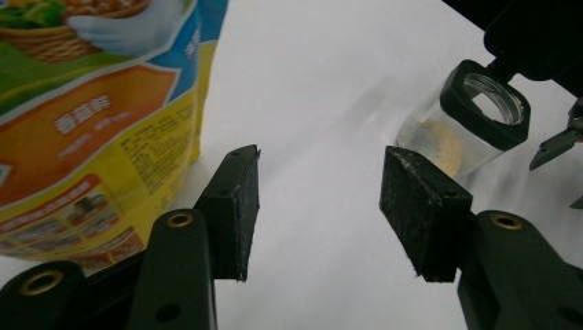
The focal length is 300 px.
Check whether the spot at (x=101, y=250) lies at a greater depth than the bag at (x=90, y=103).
yes
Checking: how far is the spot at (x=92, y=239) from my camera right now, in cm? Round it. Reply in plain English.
The spot at (x=92, y=239) sits 14 cm from the camera.
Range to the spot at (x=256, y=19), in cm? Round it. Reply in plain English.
From the viewpoint of this photo, the spot at (x=256, y=19) is 33 cm away.
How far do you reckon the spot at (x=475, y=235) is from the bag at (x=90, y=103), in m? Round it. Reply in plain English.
The distance of the spot at (x=475, y=235) from the bag at (x=90, y=103) is about 0.12 m.
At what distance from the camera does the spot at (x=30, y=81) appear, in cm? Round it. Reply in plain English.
From the viewpoint of this photo, the spot at (x=30, y=81) is 8 cm away.
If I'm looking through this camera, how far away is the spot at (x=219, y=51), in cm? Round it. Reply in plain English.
Looking through the camera, the spot at (x=219, y=51) is about 29 cm away.
